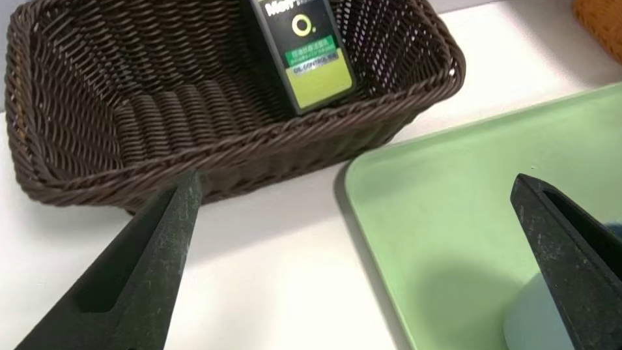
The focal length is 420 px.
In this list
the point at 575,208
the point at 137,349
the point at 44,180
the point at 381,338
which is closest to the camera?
the point at 137,349

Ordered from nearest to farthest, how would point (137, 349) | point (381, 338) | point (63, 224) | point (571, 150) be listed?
point (137, 349)
point (381, 338)
point (63, 224)
point (571, 150)

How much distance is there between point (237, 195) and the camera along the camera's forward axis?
34.8cm

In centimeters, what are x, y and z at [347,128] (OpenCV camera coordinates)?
(2.3, -2.9, 26.8)

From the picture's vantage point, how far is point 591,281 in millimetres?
83

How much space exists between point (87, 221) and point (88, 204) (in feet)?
0.383

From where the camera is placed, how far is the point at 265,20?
12.98 inches

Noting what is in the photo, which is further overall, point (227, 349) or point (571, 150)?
point (571, 150)

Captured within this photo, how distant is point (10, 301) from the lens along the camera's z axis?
12.06 inches

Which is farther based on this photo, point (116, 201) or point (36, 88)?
point (36, 88)

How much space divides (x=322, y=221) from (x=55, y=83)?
22.6 centimetres

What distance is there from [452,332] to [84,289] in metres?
0.260

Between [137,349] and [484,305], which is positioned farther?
[484,305]

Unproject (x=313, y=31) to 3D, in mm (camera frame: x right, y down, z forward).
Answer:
(2, -115, 343)

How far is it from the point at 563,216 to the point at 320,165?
0.259 meters

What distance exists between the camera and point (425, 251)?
31.5cm

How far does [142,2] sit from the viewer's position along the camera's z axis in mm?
354

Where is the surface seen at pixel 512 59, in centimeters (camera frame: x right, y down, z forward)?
(21.1, -12.0, 43.7)

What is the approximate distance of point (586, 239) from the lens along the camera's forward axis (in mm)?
92

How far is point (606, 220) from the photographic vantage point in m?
0.324

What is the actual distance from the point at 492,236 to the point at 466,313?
68 millimetres

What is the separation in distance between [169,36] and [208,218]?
16.6cm

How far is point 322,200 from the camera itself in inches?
13.63
